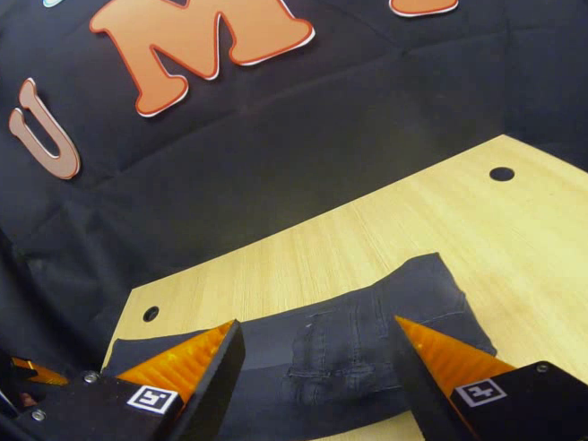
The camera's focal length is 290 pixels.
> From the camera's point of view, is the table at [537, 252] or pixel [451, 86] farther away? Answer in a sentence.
Seen from the camera, of pixel [451, 86] and the table at [537, 252] the further one is pixel [451, 86].
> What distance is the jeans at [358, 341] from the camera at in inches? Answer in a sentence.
The jeans at [358, 341] has a depth from the camera of 12.5 inches.
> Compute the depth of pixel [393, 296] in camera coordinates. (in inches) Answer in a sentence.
Seen from the camera, pixel [393, 296] lies at a depth of 13.8 inches.
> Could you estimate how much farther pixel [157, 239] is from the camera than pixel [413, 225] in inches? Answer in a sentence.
The distance from the camera to pixel [157, 239] exceeds that to pixel [413, 225] by 7.1 inches.
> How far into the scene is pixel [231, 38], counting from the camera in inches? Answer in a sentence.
Seen from the camera, pixel [231, 38] lies at a depth of 14.4 inches.
